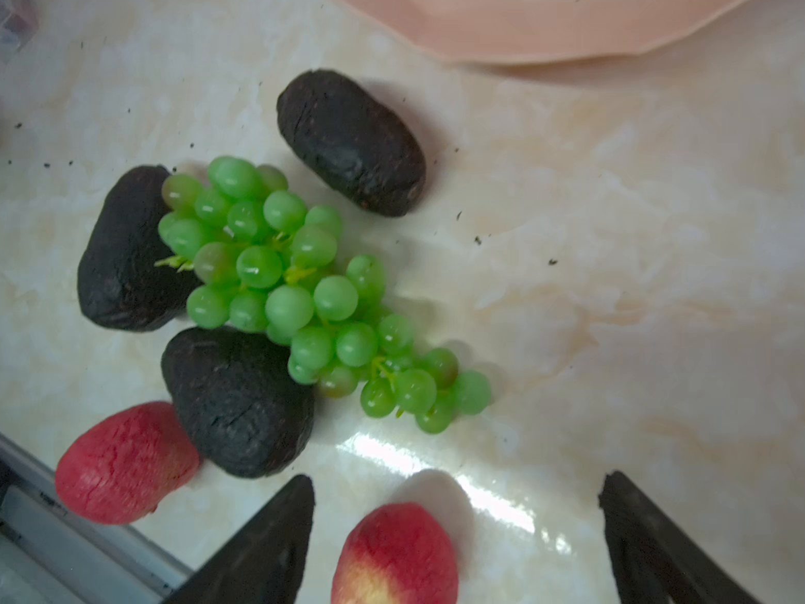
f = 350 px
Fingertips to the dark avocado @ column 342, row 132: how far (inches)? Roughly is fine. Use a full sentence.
The separation between the fingertips and the dark avocado @ column 342, row 132 measures 6 inches.
